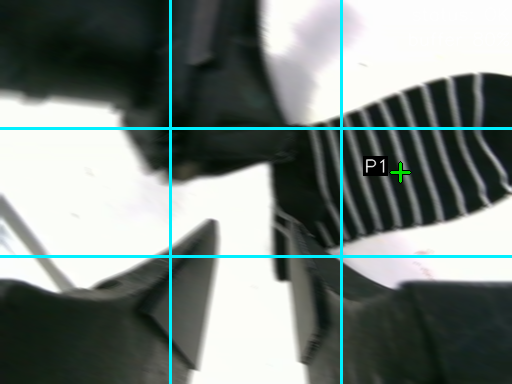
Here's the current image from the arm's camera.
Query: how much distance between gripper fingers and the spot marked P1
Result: 10.5 centimetres
